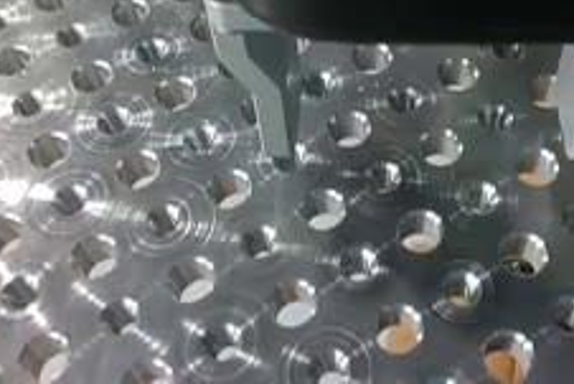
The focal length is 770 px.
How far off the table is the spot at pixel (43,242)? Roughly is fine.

~0 cm.

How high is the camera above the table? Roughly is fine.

~14 cm.

